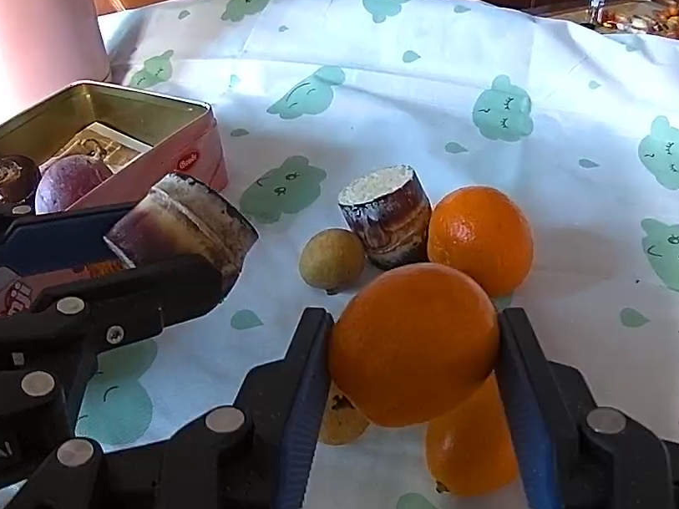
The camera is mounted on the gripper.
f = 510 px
gripper opening for the orange at (x=415, y=339): 4 centimetres.
the orange at (x=415, y=339) z distance from camera: 10 centimetres.
